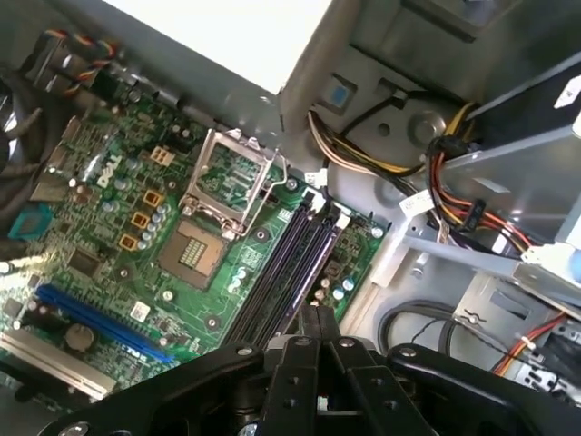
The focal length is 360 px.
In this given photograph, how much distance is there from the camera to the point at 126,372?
0.266 m

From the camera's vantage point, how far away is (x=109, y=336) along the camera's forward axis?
10.39 inches

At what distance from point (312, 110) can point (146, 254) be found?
159 mm

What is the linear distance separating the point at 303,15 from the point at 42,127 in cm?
16.4

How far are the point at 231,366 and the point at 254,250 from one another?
0.533 feet

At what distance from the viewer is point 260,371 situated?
0.111 meters

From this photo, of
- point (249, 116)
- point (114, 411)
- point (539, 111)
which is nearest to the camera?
point (114, 411)

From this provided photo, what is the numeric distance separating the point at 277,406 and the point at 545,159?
14.2cm

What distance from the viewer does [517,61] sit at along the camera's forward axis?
0.174m

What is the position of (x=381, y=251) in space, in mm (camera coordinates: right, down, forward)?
(69, 22, 272)

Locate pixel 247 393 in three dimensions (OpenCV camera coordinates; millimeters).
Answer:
(-13, 52, 108)

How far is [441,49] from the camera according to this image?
21.2 cm

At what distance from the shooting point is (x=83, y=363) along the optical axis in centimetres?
26.5

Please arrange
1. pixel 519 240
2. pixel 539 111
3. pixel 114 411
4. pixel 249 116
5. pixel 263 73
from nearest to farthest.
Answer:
pixel 114 411 < pixel 263 73 < pixel 539 111 < pixel 249 116 < pixel 519 240

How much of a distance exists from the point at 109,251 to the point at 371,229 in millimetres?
194

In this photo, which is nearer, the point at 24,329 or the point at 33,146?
the point at 33,146

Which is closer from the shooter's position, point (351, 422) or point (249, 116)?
point (351, 422)

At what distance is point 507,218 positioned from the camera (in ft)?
0.810

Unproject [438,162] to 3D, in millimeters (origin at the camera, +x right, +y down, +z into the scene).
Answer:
(90, -37, 218)

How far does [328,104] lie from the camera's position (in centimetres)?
26.9

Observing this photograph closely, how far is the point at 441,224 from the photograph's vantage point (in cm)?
23.2

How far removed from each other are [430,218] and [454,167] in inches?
2.27

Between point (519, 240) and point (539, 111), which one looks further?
point (519, 240)
